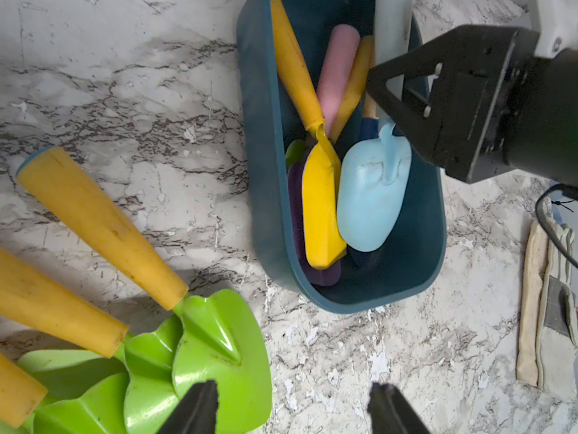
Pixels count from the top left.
If your eyes travel up the frame, which of the pale blue shovel at 372,198 or the green shovels at 223,344 is the final one they meet?
Answer: the pale blue shovel
With left and right reversed by mistake, which of the green shovels at 223,344 or the pale blue shovel at 372,198 would be picked as 'the one on the left'?
Answer: the pale blue shovel
Of the green shovels at 223,344 or the pale blue shovel at 372,198, which one would someone be wrong to call the one on the right in this photo?
Answer: the green shovels
